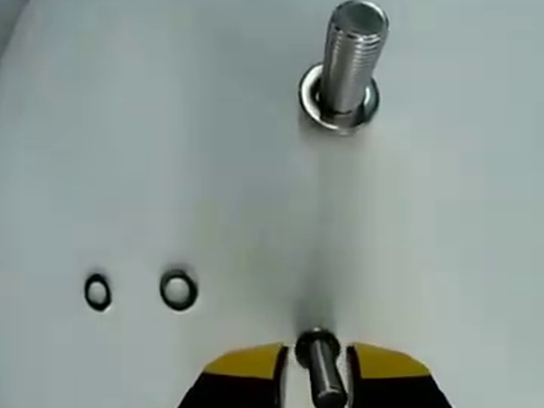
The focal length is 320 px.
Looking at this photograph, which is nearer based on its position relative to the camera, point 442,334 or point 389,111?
point 442,334

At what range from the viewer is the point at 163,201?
0.145 m

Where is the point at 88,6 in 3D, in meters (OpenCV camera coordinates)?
(-0.144, -0.148, 0.180)

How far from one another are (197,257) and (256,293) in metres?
0.031

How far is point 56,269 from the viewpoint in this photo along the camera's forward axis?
0.145 meters

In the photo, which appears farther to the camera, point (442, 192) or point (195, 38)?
point (195, 38)

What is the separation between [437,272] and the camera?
0.129 m

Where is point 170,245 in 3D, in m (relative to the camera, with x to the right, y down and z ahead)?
(-0.047, 0.019, 0.141)

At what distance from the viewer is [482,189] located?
0.134 meters

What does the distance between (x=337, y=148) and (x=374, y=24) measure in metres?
0.068

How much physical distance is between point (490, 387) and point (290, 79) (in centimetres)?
19.0

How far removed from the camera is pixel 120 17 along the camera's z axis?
17.2 cm

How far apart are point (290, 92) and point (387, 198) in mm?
69

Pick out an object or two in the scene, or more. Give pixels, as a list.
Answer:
- short dark-steel small bolt (321, 378)

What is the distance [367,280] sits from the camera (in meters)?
0.132

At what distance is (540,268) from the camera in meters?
0.124

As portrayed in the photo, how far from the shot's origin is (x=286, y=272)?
135 mm
